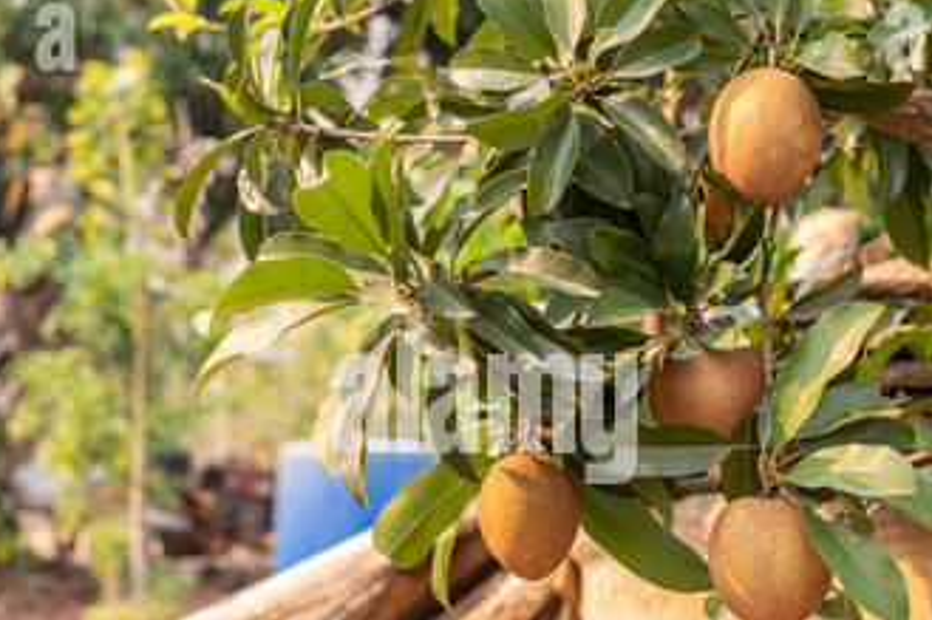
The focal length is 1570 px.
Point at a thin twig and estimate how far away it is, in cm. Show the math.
Position in the image: (364, 134)
Edges: (264, 125), (471, 140)
Size in the image = √((471 − 264)² + (140 − 125)²) = 208 px
Physical size ≈ 13.6 cm
Distance = focal length × physical size ÷ size in the image = 1570 × 13.6 ÷ 208 = 102.7 cm
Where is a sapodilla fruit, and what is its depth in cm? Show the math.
Position in the image: (766, 134)
Edges: (763, 202), (769, 69)
Size in the image = √((769 − 763)² + (202 − 69)²) = 133 px
Physical size ≈ 7.5 cm
Distance = focal length × physical size ÷ size in the image = 1570 × 7.5 ÷ 133 = 88.5 cm
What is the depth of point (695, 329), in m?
0.931
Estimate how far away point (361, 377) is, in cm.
87.4
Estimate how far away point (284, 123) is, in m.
1.029
